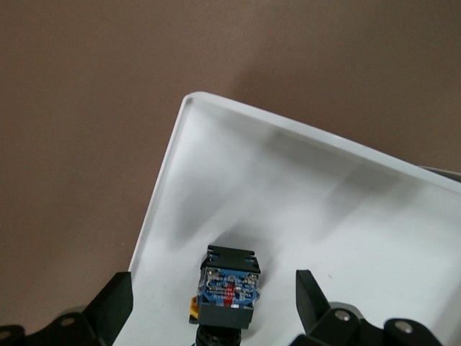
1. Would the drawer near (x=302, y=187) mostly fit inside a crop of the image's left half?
no
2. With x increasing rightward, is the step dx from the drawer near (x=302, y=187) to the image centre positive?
no
